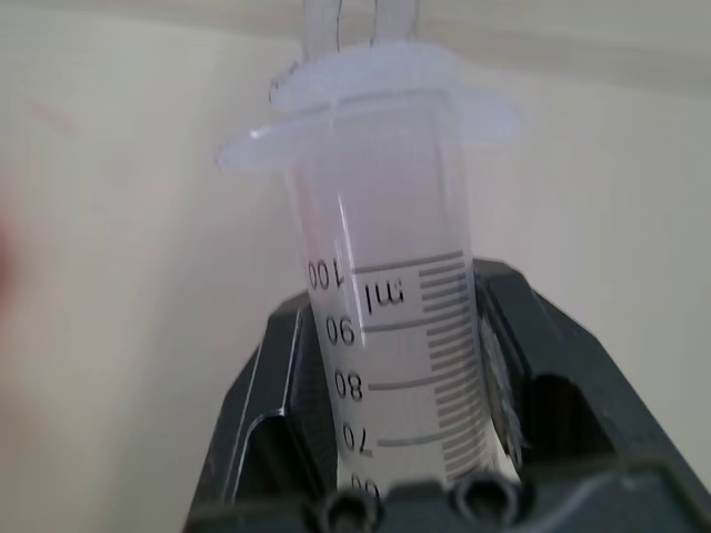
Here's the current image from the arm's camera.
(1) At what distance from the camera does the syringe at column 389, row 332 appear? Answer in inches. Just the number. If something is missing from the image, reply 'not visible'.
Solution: 2.8
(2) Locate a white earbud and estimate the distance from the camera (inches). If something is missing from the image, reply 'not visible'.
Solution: not visible
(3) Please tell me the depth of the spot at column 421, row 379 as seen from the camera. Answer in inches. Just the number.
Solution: 2.9
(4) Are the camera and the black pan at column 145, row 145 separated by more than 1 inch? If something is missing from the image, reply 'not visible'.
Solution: not visible
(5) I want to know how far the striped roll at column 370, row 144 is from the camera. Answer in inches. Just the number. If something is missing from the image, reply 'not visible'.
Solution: not visible
